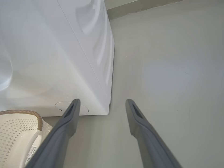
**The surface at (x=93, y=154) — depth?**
I'd say 340 mm.

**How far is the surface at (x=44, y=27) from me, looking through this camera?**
It's roughly 142 mm from the lens.

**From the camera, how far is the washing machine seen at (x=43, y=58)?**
About 185 mm.

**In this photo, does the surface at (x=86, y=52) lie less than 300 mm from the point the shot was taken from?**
Yes

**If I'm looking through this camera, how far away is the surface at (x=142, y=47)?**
About 566 mm.

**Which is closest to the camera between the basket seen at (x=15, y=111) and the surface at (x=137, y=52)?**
The basket seen at (x=15, y=111) is closer.

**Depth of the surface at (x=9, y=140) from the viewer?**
The camera is 406 mm from the surface at (x=9, y=140).

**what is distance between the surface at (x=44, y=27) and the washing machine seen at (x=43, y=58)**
My estimate is 60 mm.

